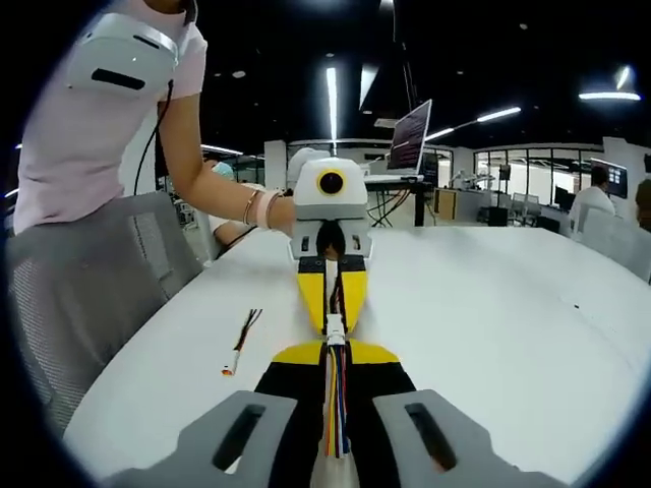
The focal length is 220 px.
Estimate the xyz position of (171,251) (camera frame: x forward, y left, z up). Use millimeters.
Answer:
(287, 268, -5)

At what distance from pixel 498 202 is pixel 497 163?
63.35 inches

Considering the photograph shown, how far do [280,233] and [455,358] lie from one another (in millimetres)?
540

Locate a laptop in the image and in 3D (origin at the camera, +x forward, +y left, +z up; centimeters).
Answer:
(409, 137), at (61.0, -25.5, 36.7)

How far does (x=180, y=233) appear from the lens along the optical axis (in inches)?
12.60

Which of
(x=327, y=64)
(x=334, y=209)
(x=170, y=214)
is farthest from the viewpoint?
(x=327, y=64)

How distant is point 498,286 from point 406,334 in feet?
0.631

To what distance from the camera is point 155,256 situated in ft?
0.813

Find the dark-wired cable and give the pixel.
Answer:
(333, 293)

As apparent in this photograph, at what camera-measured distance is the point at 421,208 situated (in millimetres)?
726

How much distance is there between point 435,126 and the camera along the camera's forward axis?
445.7 cm

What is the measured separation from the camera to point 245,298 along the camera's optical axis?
0.259 metres

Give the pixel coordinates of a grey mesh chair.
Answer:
(92,275)

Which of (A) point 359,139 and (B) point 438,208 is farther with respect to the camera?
(A) point 359,139

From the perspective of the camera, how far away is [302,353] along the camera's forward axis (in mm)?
95

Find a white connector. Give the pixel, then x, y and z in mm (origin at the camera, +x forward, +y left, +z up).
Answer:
(335, 327), at (138, -2, -53)

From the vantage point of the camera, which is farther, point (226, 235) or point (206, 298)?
point (226, 235)

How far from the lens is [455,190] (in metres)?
4.130

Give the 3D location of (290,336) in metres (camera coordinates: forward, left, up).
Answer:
(0.192, 0.040, -0.084)

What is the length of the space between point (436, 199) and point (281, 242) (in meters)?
4.976

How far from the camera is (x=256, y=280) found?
0.313 metres
